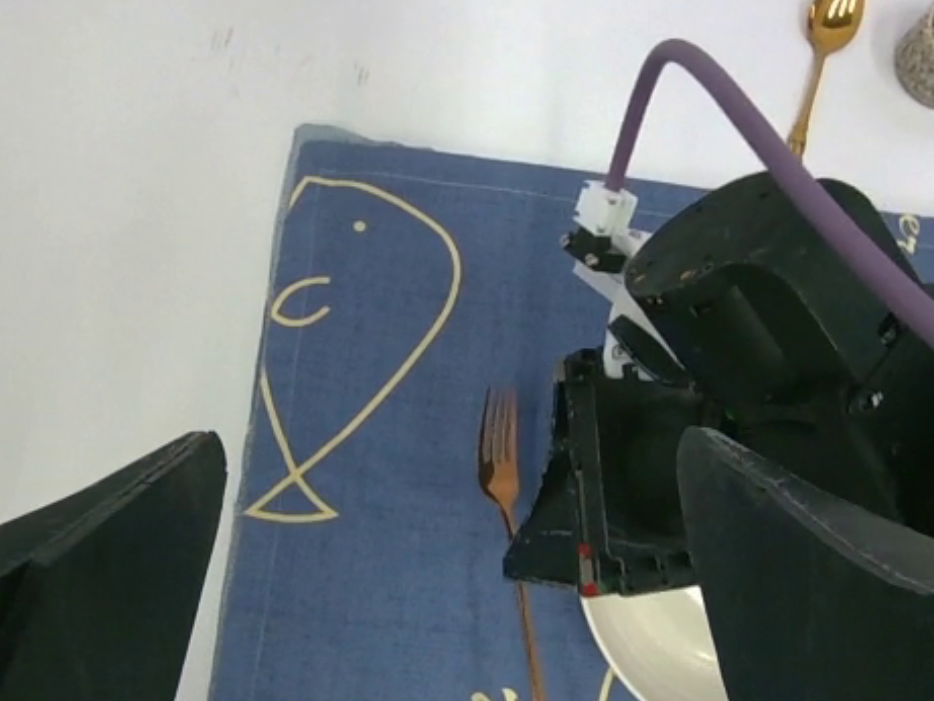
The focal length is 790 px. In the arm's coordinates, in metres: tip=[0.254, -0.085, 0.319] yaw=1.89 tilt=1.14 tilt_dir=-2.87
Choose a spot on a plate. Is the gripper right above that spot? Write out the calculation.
Plate: at (677, 675)
Where the gripper would land: (396, 526)
Offset right in the picture ≈ 0.151 m
Offset up in the picture ≈ -0.077 m
Picture right, in the arm's axes = (cos(yaw), sin(yaw)) = (cos(1.89), sin(1.89)) = (-0.314, 0.949)
Picture up, in the arm's axes = (-sin(yaw), cos(yaw)) = (-0.949, -0.314)
Move = offset right · picture right + offset up · picture up = 0.151 · (-0.314, 0.949) + (-0.077) · (-0.949, -0.314) = (0.026, 0.167) m
Goal = tip + move = (0.254, -0.085) + (0.026, 0.167) = (0.280, 0.082) m
Distance to move = √(0.026² + 0.167²) = 0.169 m
Lined up (within 0.02 m)? 0.169 ≥ 0.02, so no
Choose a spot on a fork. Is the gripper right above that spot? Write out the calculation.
Fork: at (499, 450)
Where the gripper would land: (396, 526)
Offset right in the picture ≈ 0.057 m
Offset up in the picture ≈ 0.043 m
Picture right, in the arm's axes = (cos(yaw), sin(yaw)) = (cos(1.89), sin(1.89)) = (-0.314, 0.949)
Picture up, in the arm's axes = (-sin(yaw), cos(yaw)) = (-0.949, -0.314)
Move = offset right · picture right + offset up · picture up = 0.057 · (-0.314, 0.949) + 0.043 · (-0.949, -0.314) = (-0.059, 0.041) m
Goal = tip + move = (0.254, -0.085) + (-0.059, 0.041) = (0.195, -0.044) m
Distance to move = √((-0.059)² + 0.041²) = 0.072 m
Lined up (within 0.02 m)? 0.072 ≥ 0.02, so no
